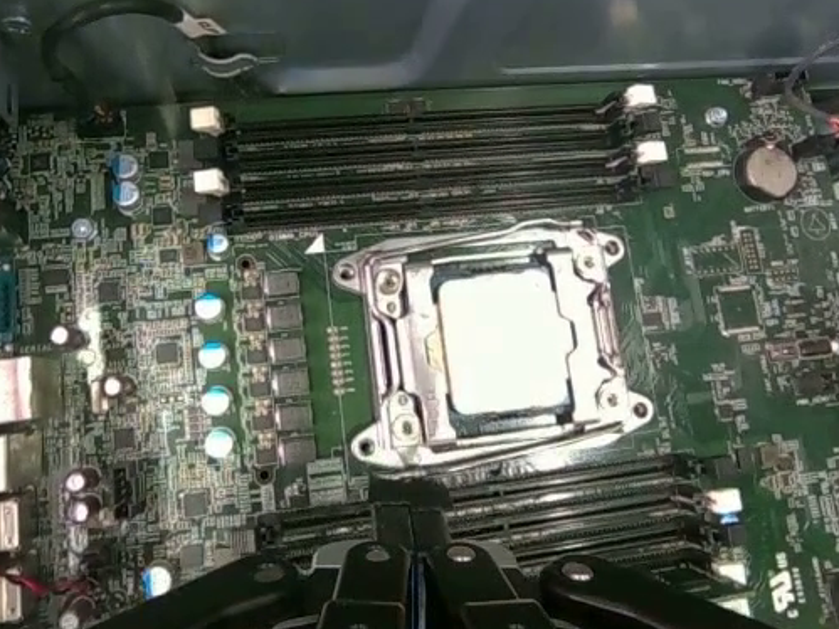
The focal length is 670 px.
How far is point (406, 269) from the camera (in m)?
0.220
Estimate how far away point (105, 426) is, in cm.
20.3
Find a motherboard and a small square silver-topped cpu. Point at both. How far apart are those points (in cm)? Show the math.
Motherboard: at (572, 303), depth ≈ 22.4 cm
Small square silver-topped cpu: at (508, 342), depth ≈ 21.7 cm
Difference across the image ≈ 2.6 cm
Depth difference = 22.4 − 21.7 = 0.7 cm
Distance = √(difference across the image² + depth difference²) = √(2.6² + 0.7²) = 2.7 cm
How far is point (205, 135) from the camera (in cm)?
21.7
